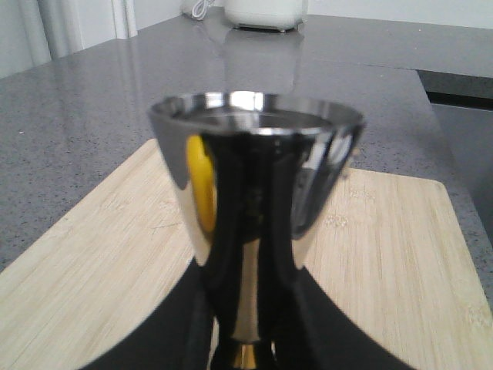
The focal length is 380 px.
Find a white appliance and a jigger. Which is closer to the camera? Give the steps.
White appliance: pixel (274, 15), depth ≈ 92.8 cm
Jigger: pixel (256, 161), depth ≈ 6.2 cm
Depths: 6.2 < 92.8
Answer: jigger
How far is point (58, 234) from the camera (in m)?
0.255
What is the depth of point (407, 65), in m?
0.743
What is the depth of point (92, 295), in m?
0.214
